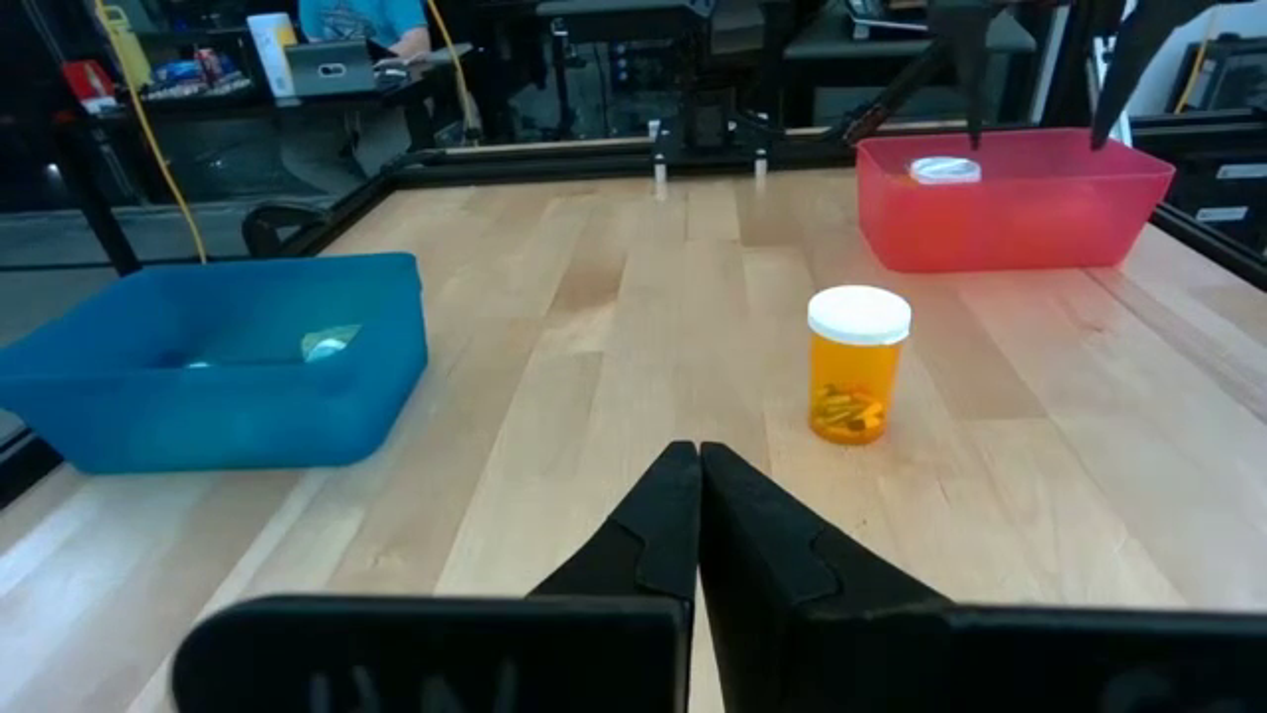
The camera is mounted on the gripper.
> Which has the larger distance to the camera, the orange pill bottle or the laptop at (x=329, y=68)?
Looks like the laptop.
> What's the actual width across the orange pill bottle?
Around 3.8 centimeters across.
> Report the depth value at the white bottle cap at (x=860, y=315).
Around 29.1 centimeters.
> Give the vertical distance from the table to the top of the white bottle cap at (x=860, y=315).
Its top is 6.7 centimeters up.
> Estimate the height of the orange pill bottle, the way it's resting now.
It stands 6.7 centimeters high.
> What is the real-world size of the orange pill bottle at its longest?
Estimated 7.7 centimeters.
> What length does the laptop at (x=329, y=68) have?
About 25.8 centimeters, I think.
